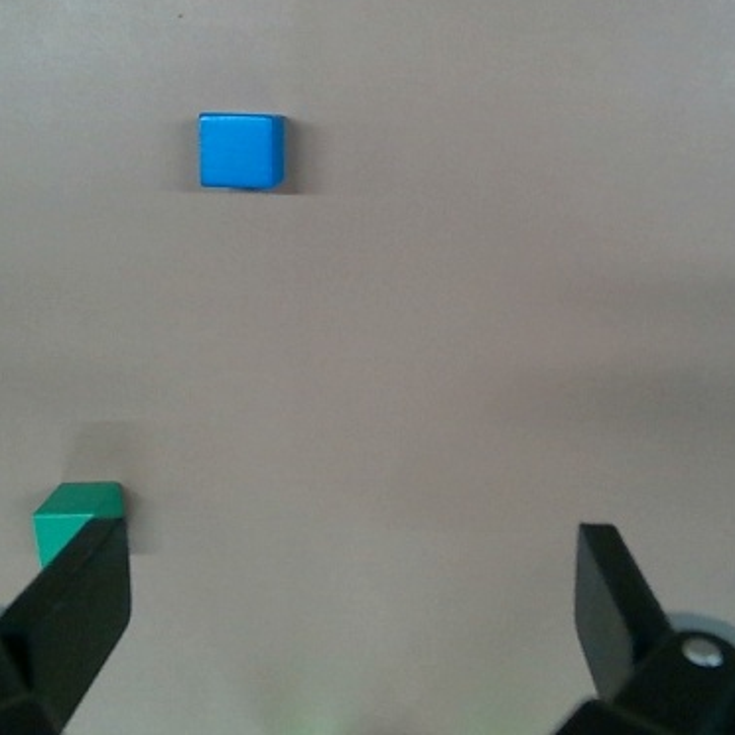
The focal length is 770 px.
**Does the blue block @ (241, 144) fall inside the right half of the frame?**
no

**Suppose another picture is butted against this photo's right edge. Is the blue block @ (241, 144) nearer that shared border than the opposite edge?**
no

